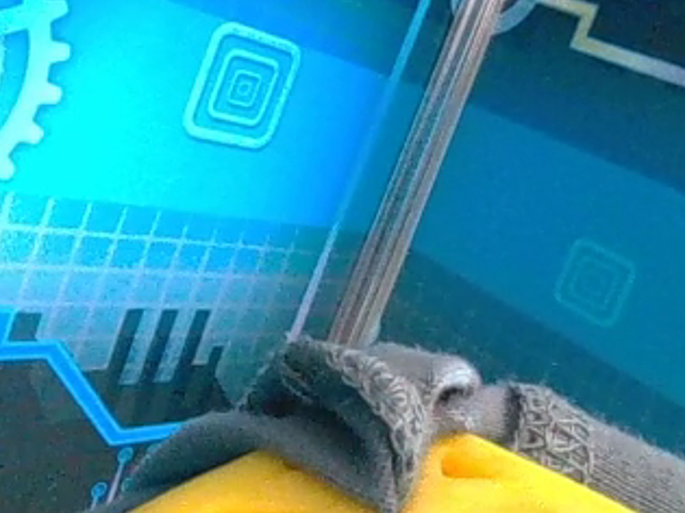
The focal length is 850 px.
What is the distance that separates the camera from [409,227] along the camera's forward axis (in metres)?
1.027

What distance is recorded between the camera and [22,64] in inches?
25.80

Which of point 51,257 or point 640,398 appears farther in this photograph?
point 640,398

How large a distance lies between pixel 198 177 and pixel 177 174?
2.4cm

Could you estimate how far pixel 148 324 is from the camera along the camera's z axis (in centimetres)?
86.8

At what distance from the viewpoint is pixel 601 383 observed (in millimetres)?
874

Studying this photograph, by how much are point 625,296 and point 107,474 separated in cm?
56.7

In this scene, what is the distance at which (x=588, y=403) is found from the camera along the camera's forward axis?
0.885 metres

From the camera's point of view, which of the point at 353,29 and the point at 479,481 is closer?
the point at 479,481

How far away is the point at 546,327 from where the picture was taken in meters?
0.915

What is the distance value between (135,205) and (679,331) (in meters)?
0.533

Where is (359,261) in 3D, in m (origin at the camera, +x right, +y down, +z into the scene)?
(0.022, 0.005, 1.048)

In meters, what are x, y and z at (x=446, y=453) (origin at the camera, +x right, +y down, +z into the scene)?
(0.010, 0.019, 0.084)

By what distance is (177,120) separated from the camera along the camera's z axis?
30.68 inches

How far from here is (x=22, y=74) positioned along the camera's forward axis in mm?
660

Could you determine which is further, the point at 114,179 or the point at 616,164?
the point at 616,164

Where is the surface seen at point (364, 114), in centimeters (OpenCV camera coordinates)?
(2.5, -16.1, 94.2)

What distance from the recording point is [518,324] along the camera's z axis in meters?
0.939

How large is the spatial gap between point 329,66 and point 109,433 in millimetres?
439

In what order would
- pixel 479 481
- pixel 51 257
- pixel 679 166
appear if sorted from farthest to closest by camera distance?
1. pixel 679 166
2. pixel 51 257
3. pixel 479 481

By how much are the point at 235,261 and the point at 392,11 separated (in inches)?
12.53

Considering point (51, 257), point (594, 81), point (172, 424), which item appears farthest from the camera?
point (172, 424)

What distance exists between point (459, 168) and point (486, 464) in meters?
0.923
